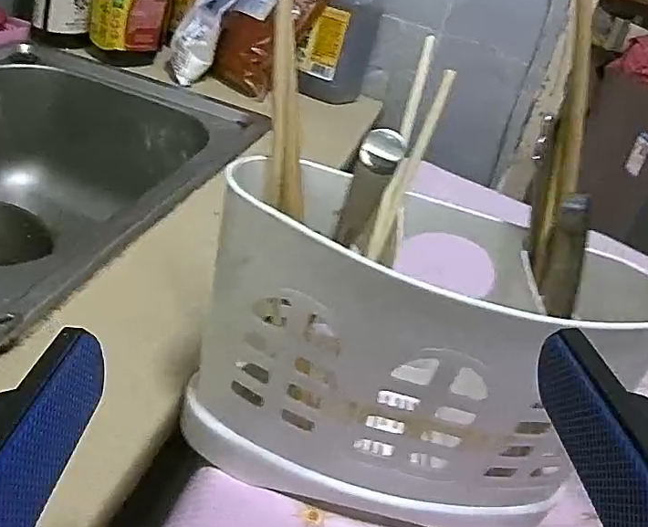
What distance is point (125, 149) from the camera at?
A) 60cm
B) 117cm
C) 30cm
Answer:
A
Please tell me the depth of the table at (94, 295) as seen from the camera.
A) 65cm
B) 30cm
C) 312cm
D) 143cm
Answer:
B
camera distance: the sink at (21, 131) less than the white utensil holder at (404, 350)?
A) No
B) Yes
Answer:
A
